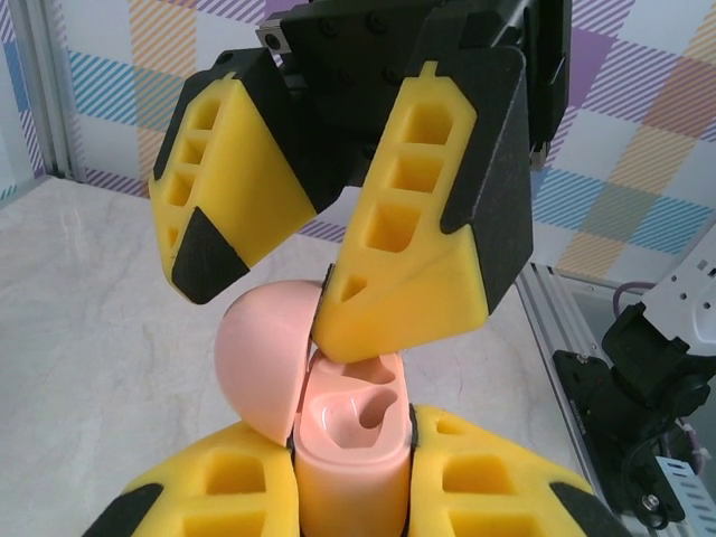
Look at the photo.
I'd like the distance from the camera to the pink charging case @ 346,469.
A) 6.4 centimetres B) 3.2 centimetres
A
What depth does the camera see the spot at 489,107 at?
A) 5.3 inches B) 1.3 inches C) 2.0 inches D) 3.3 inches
D
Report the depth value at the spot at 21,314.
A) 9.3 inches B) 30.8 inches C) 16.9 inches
C
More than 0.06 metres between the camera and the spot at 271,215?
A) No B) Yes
B
